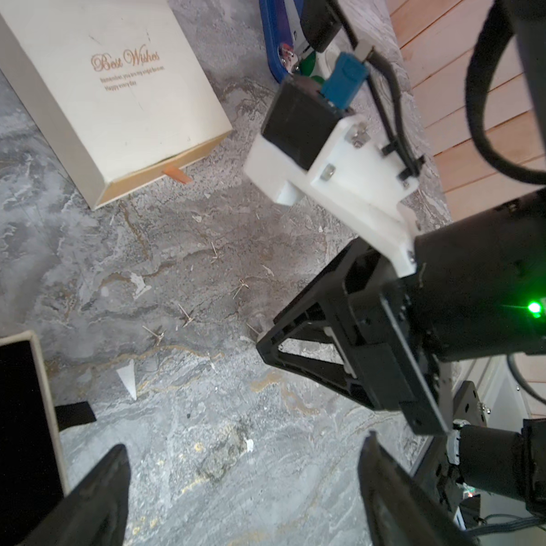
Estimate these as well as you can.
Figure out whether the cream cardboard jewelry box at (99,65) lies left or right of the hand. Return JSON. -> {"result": "left"}
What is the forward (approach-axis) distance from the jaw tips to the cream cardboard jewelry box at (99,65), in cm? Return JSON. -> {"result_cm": 11.1}
